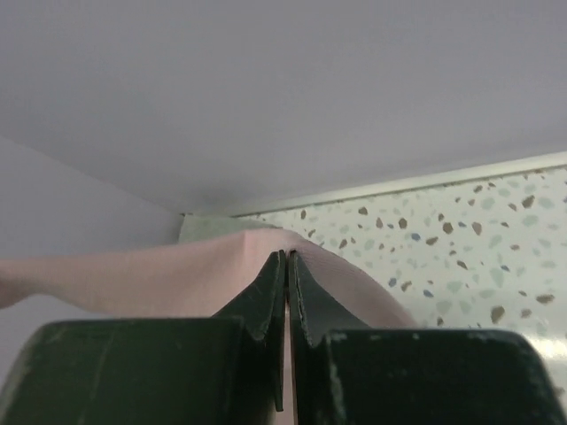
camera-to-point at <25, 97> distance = 0.516 m.
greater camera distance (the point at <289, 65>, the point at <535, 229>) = The point at <535, 229>.
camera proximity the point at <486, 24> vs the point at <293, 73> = The point at <486, 24>.
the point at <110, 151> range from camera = 0.652 m.
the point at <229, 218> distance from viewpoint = 0.766 m.
